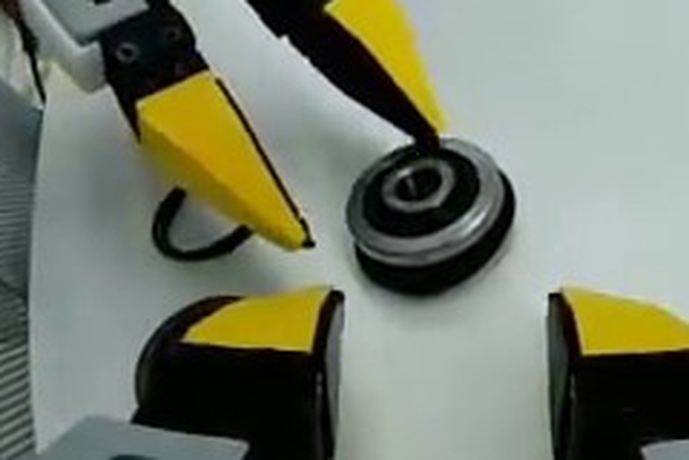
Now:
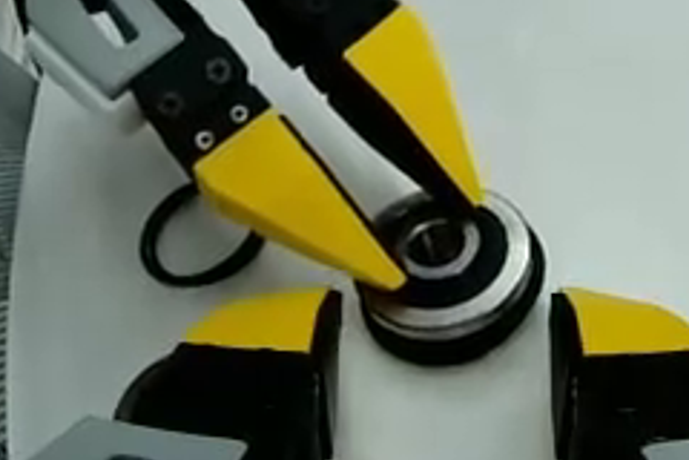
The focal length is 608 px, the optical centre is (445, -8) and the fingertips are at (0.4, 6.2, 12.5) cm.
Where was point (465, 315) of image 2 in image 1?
[443, 241]
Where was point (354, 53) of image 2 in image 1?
[332, 7]
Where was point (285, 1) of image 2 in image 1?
out of view
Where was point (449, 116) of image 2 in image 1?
[412, 59]
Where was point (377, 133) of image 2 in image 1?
[357, 85]
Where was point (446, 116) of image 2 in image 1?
[410, 59]
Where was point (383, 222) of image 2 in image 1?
[374, 173]
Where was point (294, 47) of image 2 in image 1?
[279, 16]
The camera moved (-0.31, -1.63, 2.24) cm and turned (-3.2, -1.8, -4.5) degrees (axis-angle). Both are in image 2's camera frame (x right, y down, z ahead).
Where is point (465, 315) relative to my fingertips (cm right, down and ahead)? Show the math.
Same point in image 1: (443, 241)
Lens distortion: too large to triangulate
Depth by eye ≈ 11.4 cm
Right of the camera ≈ 0.4 cm
Down from the camera ≈ 6.7 cm
Offset = (right, down, depth) - fingertips = (0.4, 6.7, 11.4) - (0.4, 6.2, 12.5) = (0.0, 0.5, -1.1) cm
Between the fingers? yes
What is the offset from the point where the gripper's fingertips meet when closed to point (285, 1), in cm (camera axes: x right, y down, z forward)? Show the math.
Same point in image 1: out of view, so can't triangulate
Depth by eye ≈ 13.5 cm
Right of the camera = (x - centre x) × depth / focal length = (285 - 445) × 13.5 / 608 = -3.6 cm
Down from the camera = (y - centre y) × depth / focal length = (1 - (-8)) × 13.5 / 608 = 0.2 cm
Offset = (right, down, depth) - fingertips = (-3.6, 0.2, 13.5) - (0.4, 6.2, 12.5) = (-4.0, -6.0, 1.0) cm
Between the fingers? no
